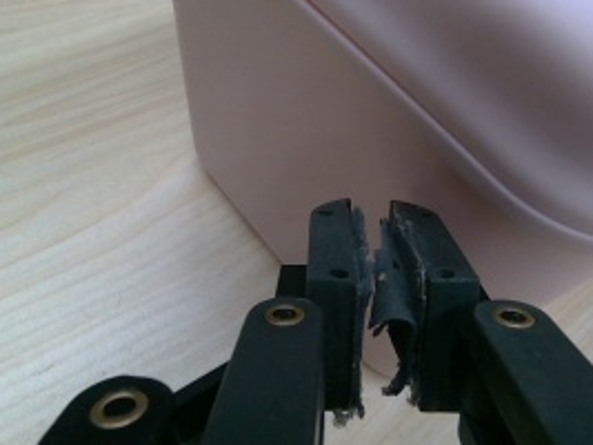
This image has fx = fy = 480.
Question: Need depth of the point at (x=591, y=94) from the camera. Roughly is fine.
Answer: approximately 8 centimeters

Question: quick q: the point at (x=27, y=103) farther from cam than the point at (x=385, y=50)?
Answer: yes

Question: Which one is deeper in the image, the point at (x=345, y=194) or the point at (x=338, y=121)?
Answer: the point at (x=345, y=194)

